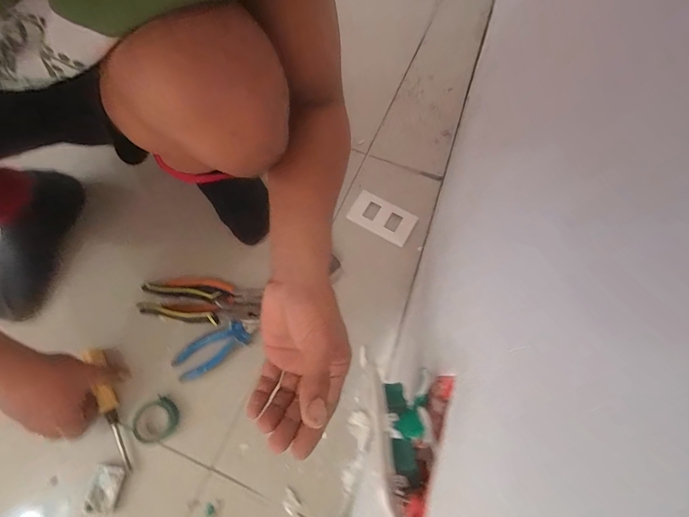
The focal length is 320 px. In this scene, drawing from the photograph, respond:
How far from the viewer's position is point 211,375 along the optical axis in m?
0.521

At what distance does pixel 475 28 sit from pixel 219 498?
1.074 meters

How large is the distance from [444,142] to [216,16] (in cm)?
55.1

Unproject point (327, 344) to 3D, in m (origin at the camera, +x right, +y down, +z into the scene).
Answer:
(-0.014, 0.072, 0.265)

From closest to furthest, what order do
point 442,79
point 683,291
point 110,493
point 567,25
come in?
point 683,291 < point 567,25 < point 110,493 < point 442,79

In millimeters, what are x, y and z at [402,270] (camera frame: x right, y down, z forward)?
(112, 23, 613)

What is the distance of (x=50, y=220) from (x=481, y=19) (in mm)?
1018

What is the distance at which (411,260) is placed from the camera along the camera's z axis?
1.953 ft

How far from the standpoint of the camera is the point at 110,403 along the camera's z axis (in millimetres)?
470

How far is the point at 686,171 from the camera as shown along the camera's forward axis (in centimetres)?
13.5

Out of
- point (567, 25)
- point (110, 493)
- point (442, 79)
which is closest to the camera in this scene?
point (567, 25)

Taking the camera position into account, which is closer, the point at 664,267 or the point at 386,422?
the point at 664,267

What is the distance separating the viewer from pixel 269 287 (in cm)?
30.5

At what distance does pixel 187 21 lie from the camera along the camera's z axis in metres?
0.198

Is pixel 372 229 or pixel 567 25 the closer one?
pixel 567 25

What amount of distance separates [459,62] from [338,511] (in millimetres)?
907

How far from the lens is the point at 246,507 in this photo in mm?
442

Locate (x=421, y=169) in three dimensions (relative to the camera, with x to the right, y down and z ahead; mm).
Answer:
(159, -183, 653)

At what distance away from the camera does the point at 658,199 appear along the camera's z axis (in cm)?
16.9

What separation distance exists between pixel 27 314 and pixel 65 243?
0.126 meters

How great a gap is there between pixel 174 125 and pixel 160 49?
0.045 meters

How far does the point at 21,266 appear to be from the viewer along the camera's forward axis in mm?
515
